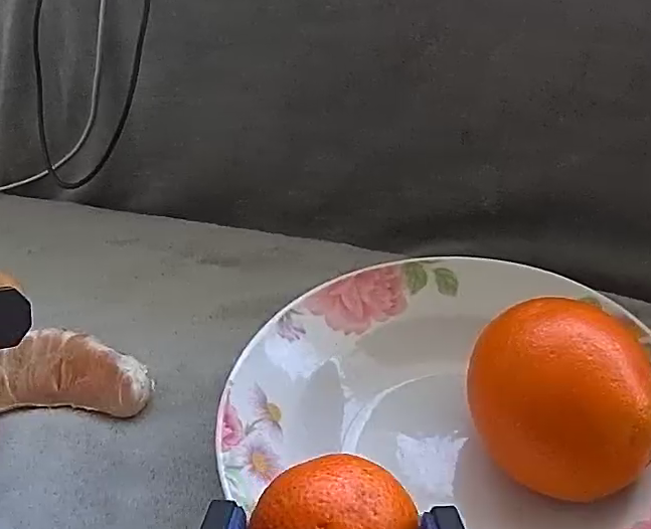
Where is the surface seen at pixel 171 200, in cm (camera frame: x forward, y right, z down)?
(42.1, -10.6, -4.6)

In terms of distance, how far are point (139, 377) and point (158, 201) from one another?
0.635 feet

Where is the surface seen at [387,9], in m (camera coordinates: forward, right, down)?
(0.291, 0.030, -0.128)

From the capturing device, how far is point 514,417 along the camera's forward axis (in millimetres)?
188

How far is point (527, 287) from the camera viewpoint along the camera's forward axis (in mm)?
269

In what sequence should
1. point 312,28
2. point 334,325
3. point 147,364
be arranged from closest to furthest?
point 334,325, point 147,364, point 312,28

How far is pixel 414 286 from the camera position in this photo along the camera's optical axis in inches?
10.90

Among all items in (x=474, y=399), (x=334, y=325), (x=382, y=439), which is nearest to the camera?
(x=474, y=399)

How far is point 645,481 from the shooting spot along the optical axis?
0.614 ft

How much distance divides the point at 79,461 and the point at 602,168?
0.928 ft

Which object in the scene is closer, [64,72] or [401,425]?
[401,425]

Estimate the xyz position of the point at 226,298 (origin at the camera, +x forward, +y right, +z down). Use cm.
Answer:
(32.0, -5.1, 1.7)

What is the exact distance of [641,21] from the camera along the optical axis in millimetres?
244

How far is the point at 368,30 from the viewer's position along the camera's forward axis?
0.990 feet

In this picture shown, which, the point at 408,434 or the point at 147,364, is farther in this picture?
the point at 147,364

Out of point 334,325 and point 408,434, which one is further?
point 334,325

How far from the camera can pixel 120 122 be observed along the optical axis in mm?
394

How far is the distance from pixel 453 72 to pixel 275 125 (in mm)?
110

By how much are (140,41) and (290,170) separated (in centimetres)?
12.0

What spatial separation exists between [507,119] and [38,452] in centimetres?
27.3

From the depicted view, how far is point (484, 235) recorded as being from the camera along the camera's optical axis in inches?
13.39

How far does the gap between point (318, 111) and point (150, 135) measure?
0.123m

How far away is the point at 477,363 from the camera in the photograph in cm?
20.8
